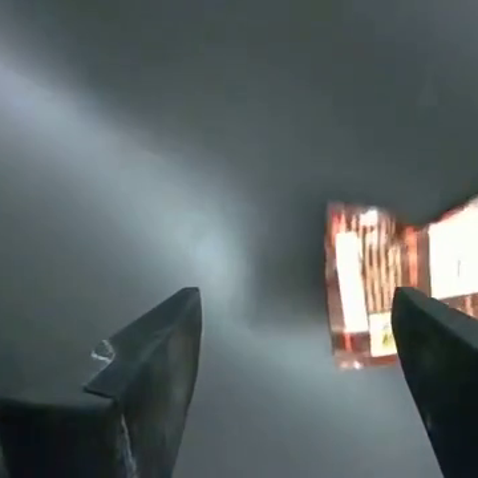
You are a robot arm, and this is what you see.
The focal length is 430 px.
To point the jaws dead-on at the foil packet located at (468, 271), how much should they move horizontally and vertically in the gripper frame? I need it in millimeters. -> 77 mm right, 23 mm down
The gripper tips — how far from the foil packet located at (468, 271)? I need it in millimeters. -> 109 mm
